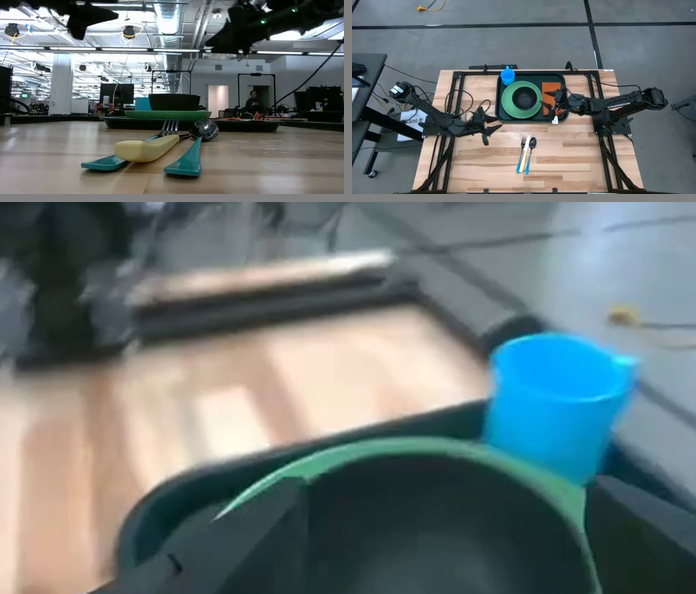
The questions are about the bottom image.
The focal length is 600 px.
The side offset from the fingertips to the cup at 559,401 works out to 3.7 inches to the right.
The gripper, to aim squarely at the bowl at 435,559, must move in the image down.
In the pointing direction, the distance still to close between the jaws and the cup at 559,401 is 9.9 inches.
